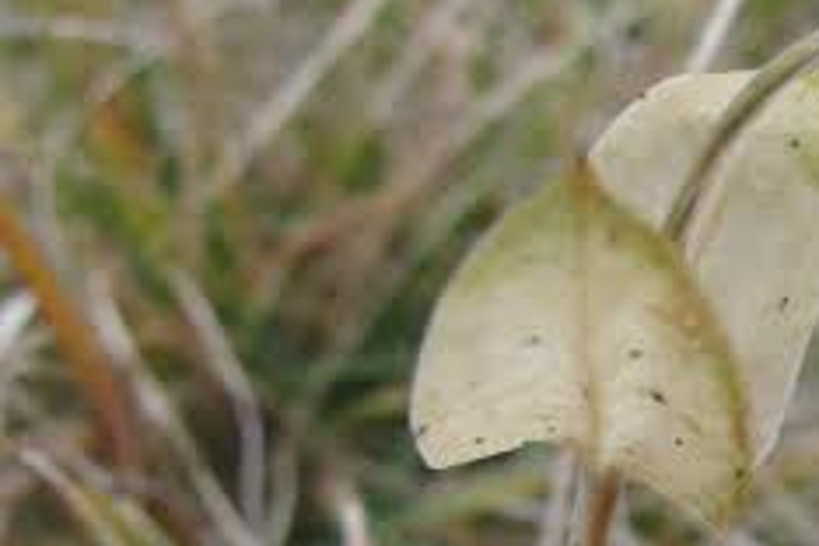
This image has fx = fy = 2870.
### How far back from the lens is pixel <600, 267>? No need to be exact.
0.07 metres

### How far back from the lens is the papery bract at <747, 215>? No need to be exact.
0.08 metres

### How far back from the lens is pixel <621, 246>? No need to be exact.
0.07 metres

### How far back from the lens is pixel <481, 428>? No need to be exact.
0.08 metres

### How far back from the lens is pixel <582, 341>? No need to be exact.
0.08 metres

